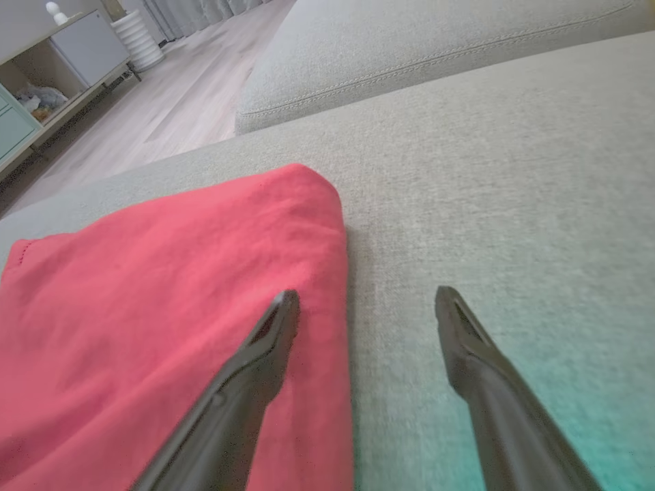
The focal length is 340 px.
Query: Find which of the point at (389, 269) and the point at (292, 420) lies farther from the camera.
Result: the point at (389, 269)
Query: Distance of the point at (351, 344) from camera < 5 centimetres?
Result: no
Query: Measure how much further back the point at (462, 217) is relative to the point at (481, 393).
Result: 7.5 centimetres
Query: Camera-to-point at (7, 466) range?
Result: 11.7 centimetres
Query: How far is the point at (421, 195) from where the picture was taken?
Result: 16.3 centimetres
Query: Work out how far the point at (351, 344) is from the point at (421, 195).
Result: 8.2 centimetres
